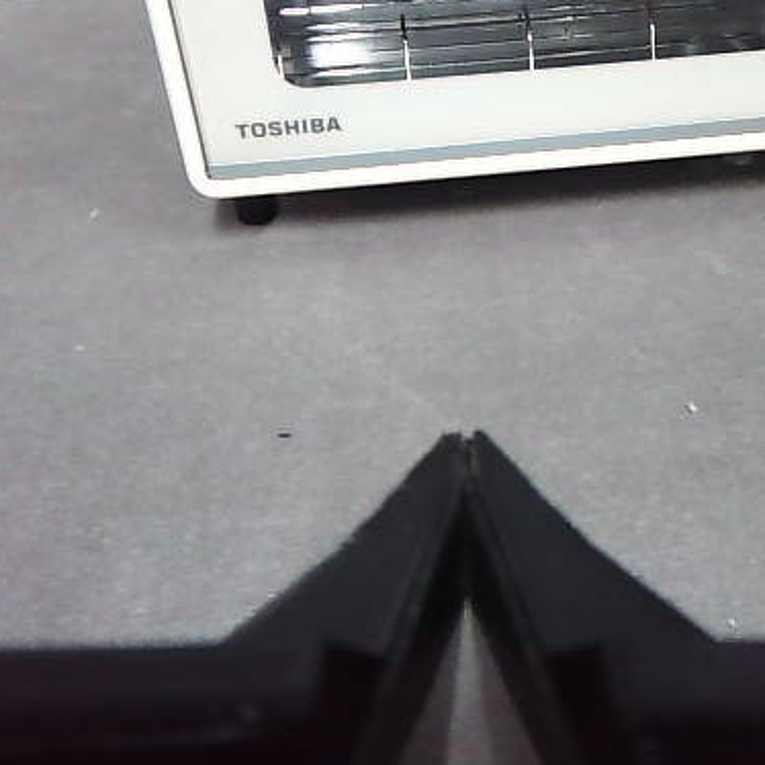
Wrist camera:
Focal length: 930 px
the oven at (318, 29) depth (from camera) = 35.6 cm
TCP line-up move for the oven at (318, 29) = left 5.7 cm, up 3.5 cm
